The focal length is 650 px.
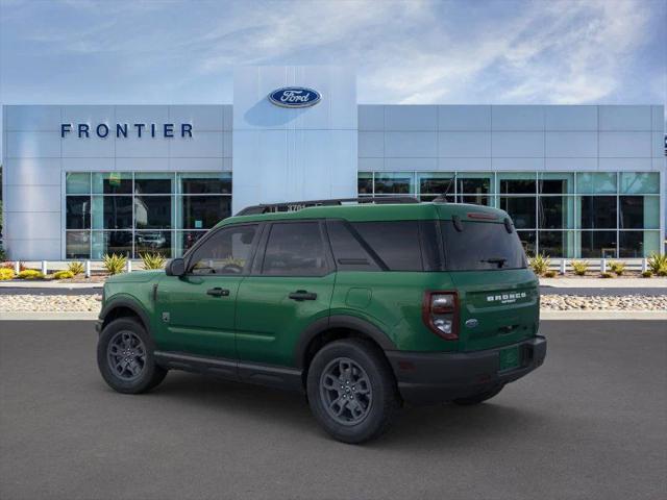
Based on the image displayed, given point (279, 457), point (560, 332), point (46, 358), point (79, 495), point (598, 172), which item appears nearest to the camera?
point (79, 495)

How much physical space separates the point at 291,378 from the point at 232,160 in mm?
23440

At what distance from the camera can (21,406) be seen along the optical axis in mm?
6176

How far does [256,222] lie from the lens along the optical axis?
19.8 ft

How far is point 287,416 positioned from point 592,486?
2.70 metres

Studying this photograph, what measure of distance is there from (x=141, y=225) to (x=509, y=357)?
26.3 meters

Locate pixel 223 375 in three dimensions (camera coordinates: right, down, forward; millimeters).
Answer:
(-1004, 1147, 5969)

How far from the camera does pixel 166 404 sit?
631 centimetres

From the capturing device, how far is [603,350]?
936 cm

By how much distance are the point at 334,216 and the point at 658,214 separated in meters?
28.1

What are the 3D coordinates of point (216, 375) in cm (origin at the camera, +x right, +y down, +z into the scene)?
(-108, 116, 604)

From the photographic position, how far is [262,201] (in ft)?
92.0

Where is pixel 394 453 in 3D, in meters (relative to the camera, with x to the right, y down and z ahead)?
(0.45, 1.51, 4.85)

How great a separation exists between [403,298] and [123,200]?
26.5 metres

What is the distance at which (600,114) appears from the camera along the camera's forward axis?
28750 millimetres

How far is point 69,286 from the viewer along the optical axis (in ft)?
62.3

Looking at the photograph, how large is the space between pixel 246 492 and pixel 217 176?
26.0 meters

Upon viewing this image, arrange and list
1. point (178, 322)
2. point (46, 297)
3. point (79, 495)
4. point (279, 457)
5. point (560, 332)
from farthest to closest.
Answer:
point (46, 297)
point (560, 332)
point (178, 322)
point (279, 457)
point (79, 495)

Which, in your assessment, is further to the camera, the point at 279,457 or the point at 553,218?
the point at 553,218

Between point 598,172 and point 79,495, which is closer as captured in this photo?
point 79,495

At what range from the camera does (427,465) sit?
4.60 m

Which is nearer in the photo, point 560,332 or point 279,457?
point 279,457

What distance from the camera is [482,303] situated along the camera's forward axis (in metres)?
4.95
